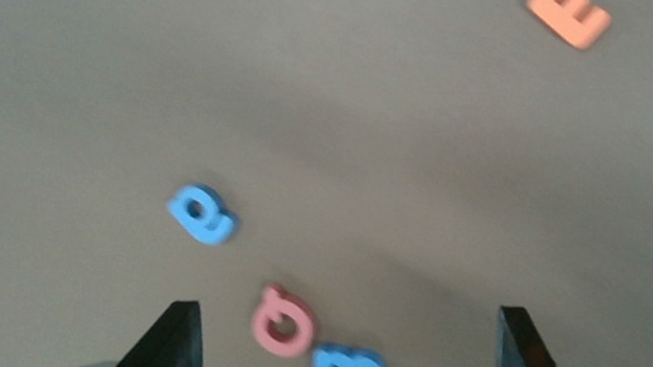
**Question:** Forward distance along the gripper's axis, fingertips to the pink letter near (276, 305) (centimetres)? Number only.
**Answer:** 12

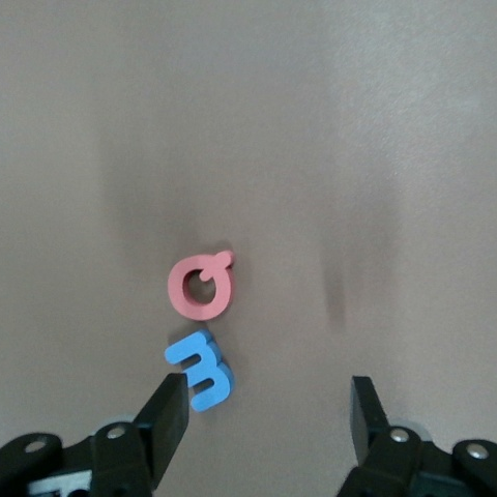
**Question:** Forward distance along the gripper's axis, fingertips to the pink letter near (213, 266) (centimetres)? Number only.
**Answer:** 4

